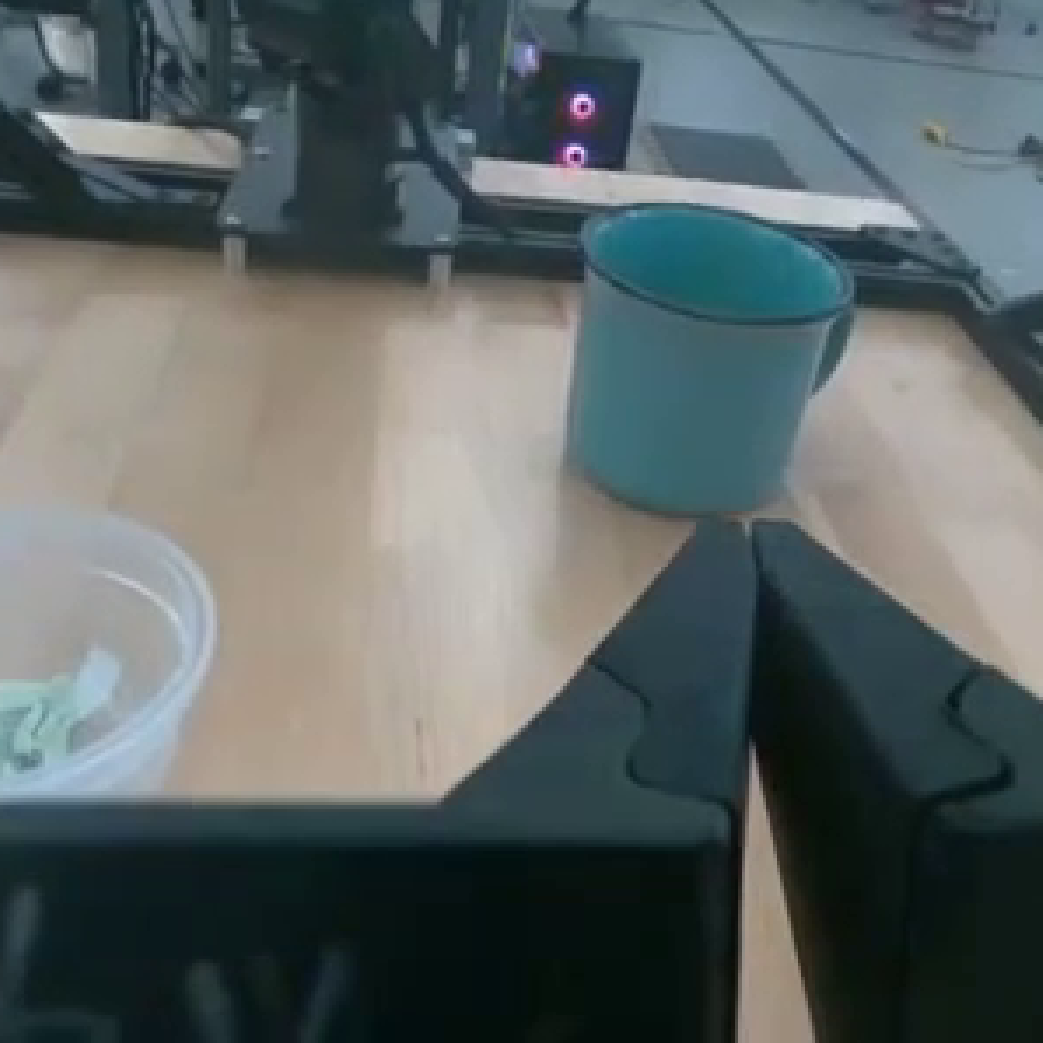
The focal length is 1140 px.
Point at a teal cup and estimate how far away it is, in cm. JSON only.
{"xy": [677, 348], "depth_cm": 42.4}
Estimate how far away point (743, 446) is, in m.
0.453
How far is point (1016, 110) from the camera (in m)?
4.274
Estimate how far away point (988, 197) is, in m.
3.754
